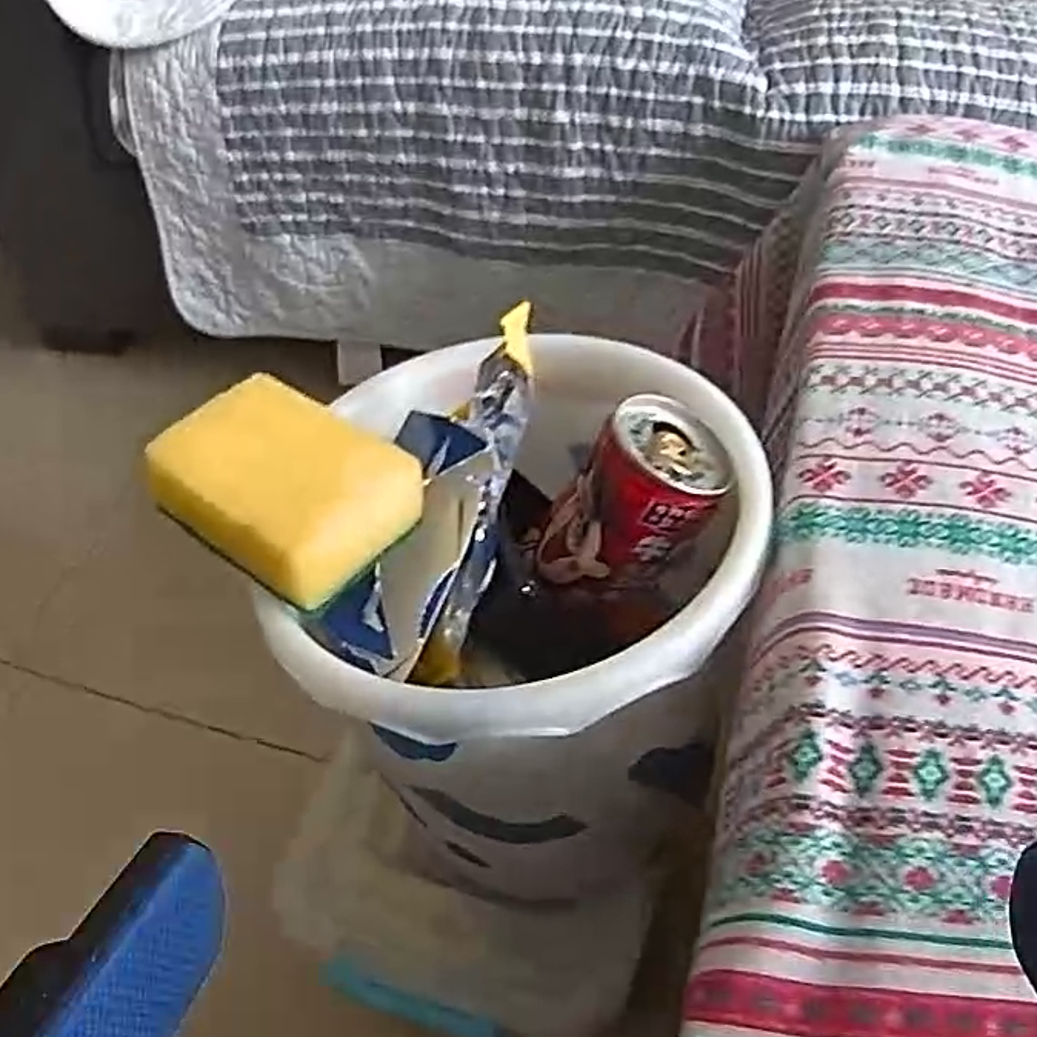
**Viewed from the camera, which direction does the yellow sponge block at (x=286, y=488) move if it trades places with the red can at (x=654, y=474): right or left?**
right

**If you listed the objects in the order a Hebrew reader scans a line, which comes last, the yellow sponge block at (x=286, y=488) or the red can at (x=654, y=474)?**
the yellow sponge block

